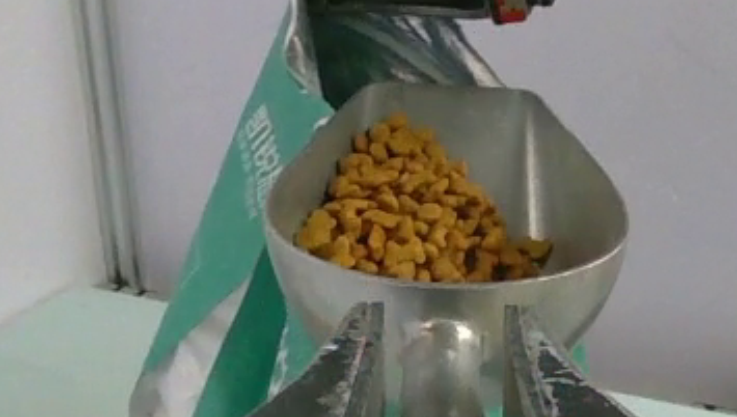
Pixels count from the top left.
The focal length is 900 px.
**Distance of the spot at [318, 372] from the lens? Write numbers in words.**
Eleven centimetres

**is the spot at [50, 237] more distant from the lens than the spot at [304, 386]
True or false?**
True

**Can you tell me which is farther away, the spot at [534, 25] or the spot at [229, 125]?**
The spot at [229, 125]

